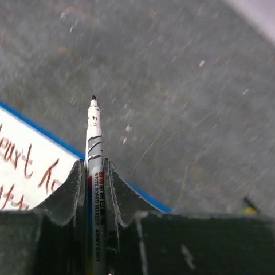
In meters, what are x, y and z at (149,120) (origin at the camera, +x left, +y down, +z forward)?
(-0.020, -0.032, 0.468)

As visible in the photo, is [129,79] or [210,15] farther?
[210,15]

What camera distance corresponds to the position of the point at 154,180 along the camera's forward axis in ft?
1.412

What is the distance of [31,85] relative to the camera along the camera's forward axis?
0.478m

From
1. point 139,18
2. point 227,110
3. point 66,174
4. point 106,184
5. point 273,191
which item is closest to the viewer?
point 106,184

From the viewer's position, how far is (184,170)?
1.445 feet

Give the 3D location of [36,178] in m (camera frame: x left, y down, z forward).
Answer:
(0.129, 0.053, 0.300)

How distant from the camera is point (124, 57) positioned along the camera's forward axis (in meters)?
0.513

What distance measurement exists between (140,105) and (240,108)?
18.5 cm

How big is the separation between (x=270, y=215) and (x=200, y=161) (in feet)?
0.432

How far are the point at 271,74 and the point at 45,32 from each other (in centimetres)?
47.4

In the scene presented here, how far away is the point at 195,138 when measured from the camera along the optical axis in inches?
18.18

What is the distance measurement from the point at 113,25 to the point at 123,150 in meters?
0.288

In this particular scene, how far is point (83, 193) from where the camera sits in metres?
0.093

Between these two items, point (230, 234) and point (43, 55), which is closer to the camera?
point (230, 234)

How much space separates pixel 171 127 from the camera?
1.530 ft

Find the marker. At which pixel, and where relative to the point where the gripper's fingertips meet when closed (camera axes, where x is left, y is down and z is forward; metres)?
[93, 129], offset (0.002, -0.022, 0.002)

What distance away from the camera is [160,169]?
43.8 centimetres
